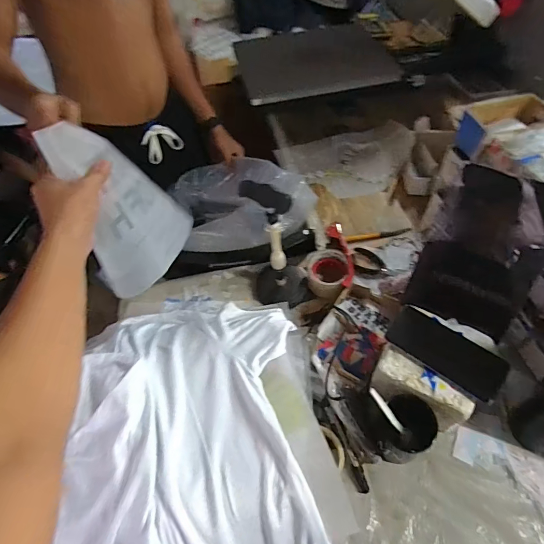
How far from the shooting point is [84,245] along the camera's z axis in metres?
0.44

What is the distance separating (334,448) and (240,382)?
9.85 inches

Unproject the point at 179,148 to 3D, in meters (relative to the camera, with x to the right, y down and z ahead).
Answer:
(-0.244, -0.324, 0.984)

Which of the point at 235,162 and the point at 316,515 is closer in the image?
the point at 316,515

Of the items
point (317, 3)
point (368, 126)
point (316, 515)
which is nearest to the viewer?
point (316, 515)

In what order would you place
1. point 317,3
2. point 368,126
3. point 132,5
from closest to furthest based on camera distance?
point 132,5, point 368,126, point 317,3

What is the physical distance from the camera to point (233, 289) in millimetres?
821

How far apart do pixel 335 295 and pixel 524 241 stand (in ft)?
1.12

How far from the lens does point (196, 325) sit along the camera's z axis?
0.53m

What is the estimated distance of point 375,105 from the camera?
4.188 feet

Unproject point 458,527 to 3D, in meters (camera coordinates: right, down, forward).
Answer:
(0.273, 0.372, 0.547)

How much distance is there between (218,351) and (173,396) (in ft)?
0.26

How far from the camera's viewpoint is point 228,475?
1.292 ft

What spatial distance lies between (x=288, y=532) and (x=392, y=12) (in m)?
2.19

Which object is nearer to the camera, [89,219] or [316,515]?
[316,515]

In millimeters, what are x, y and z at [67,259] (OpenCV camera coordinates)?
(-223, -13, 408)

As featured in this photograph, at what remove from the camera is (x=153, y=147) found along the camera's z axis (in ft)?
3.07

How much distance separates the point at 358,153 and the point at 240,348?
2.634 ft

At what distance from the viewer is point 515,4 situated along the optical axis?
117.8 centimetres

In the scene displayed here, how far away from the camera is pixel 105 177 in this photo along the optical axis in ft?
1.56

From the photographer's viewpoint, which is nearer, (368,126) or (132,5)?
(132,5)

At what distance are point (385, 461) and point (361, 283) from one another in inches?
13.23

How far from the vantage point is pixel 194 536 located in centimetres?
36.8
